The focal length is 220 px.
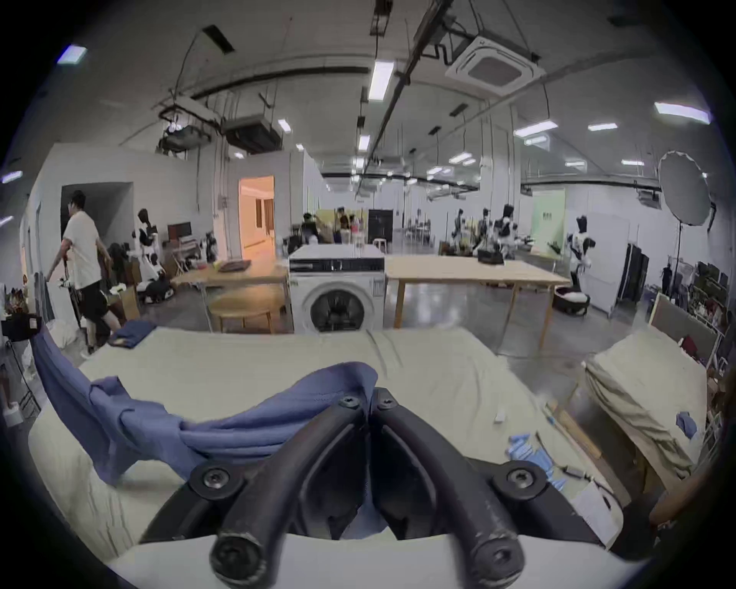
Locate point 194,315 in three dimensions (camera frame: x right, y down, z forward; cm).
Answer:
(-221.5, 26.5, 220.8)

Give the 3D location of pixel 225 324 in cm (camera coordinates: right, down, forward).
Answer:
(-154.6, 32.2, 204.1)

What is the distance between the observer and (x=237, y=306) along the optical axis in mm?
1545

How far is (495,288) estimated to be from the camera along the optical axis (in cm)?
361.9

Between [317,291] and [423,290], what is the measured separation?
2.50 m

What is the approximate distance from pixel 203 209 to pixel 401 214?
635.8 cm

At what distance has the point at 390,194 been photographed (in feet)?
23.85

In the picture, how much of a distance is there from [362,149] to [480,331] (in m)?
6.69

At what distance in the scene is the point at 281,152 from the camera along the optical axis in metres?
4.90

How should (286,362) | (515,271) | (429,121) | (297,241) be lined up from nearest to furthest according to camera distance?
(286,362), (515,271), (297,241), (429,121)

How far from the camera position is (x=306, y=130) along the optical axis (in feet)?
22.27

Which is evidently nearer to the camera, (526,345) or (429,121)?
(526,345)

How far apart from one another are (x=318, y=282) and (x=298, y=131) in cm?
872.0

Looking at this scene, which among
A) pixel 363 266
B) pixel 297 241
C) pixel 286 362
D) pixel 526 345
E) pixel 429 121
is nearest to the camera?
pixel 286 362

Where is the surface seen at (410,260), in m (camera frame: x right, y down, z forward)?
(0.349, -0.283, 1.756)

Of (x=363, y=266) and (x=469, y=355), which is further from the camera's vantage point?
(x=363, y=266)

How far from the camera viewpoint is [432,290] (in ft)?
11.48

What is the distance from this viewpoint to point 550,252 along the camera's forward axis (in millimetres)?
3269

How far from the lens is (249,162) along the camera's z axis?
4833mm

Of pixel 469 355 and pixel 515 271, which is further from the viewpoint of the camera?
pixel 515 271

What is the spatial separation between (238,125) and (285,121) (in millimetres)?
3622

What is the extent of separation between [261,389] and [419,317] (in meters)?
2.21

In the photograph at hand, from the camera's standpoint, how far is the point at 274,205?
213.14 inches
